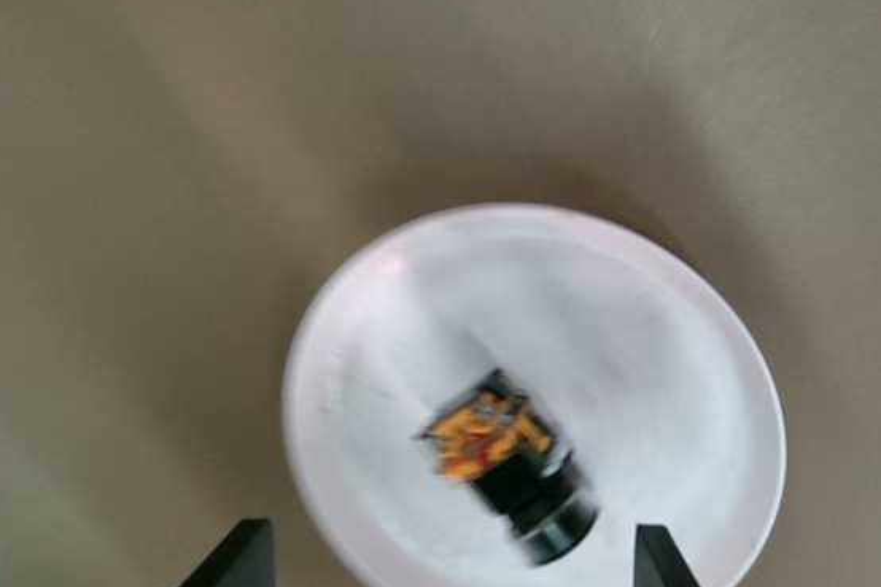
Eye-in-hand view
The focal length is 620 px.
- How distant is the plate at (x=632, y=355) from the gripper fingertips? Tell me briefly.
- My estimate: 9.3 centimeters.
